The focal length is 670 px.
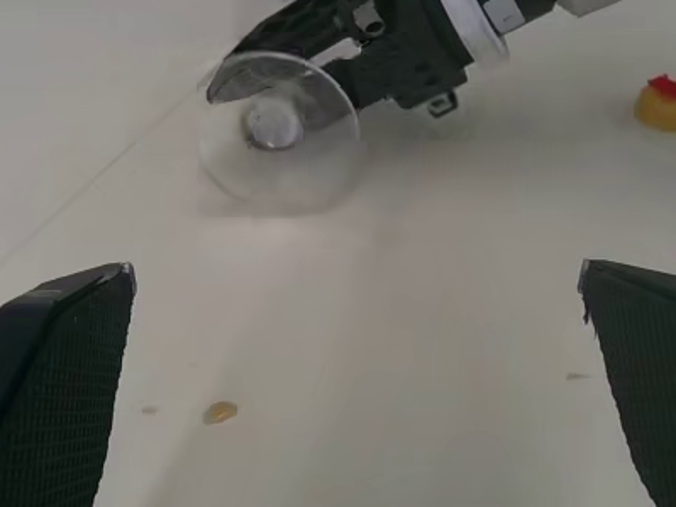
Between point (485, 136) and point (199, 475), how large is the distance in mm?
207

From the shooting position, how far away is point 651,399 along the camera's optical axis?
0.285 feet

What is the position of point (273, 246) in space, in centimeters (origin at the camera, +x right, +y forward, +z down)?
(-2.7, 27.3, -0.3)

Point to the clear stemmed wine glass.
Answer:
(280,124)

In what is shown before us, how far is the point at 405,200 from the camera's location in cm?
29.0

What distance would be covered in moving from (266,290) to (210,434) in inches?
2.51

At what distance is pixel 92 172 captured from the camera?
0.322 metres

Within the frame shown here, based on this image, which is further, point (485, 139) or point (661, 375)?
point (485, 139)

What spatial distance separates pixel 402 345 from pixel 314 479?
57mm

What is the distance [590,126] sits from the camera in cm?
32.7

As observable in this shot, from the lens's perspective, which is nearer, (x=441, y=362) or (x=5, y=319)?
(x=5, y=319)

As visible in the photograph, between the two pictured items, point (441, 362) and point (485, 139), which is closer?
point (441, 362)

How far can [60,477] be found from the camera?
0.073m

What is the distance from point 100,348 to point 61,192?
0.247m

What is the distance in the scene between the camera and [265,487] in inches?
7.71

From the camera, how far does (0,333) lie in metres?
0.071

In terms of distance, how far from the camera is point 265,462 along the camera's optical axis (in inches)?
7.95

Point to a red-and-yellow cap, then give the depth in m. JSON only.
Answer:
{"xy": [673, 100], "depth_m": 0.315}

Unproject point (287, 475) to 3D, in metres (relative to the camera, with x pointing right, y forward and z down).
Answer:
(-0.015, 0.198, 0.066)
